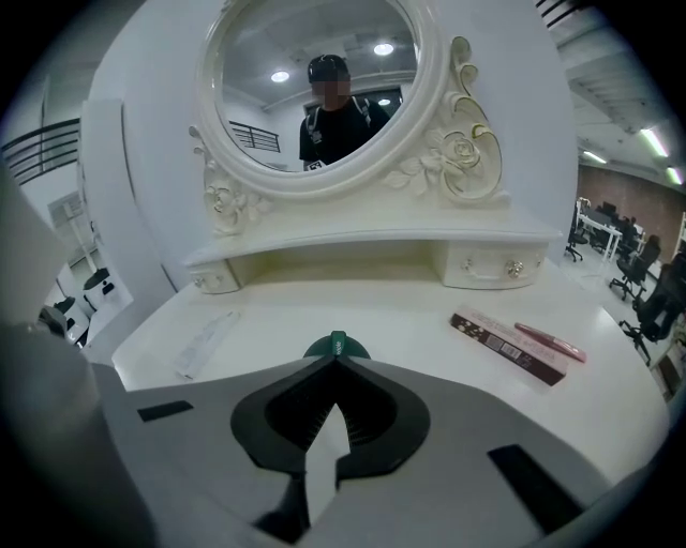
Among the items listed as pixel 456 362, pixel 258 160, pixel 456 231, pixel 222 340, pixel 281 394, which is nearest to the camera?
pixel 281 394

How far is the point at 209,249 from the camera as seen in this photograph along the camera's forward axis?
322mm

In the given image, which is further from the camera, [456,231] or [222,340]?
[222,340]

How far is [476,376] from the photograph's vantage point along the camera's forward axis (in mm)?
103

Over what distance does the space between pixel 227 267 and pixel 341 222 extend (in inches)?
9.77

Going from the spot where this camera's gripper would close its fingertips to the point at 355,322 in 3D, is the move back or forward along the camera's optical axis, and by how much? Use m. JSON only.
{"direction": "forward", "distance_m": 0.086}

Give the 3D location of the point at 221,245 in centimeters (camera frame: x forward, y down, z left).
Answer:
(32.5, -7.1, 27.4)

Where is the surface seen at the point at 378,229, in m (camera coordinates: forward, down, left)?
(0.195, -0.058, -0.049)

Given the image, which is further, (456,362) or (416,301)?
(416,301)

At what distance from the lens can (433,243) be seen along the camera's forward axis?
25.0cm

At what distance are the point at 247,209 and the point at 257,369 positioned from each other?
1.143ft

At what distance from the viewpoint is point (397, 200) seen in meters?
0.27

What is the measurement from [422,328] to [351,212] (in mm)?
234

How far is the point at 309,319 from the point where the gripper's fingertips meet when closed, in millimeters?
110

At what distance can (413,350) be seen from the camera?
0.14 metres

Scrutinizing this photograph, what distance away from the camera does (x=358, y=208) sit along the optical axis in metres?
0.29

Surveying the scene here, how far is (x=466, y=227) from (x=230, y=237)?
1.634ft

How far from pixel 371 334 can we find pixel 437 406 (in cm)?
12.8

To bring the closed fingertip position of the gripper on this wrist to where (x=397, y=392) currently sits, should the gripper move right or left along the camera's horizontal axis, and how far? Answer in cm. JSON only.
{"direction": "right", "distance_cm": 3.1}

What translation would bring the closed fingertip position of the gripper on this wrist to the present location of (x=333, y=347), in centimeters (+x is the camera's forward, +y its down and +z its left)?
(1.5, 0.3, -0.3)

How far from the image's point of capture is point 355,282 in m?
0.27

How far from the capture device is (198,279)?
0.31m

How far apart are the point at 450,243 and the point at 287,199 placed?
299mm

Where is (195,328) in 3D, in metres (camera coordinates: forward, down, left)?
(0.227, 0.094, 0.258)

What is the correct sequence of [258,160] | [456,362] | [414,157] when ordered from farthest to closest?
[258,160] > [414,157] > [456,362]

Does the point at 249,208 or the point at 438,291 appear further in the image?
the point at 249,208

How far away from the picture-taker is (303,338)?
18.4 cm
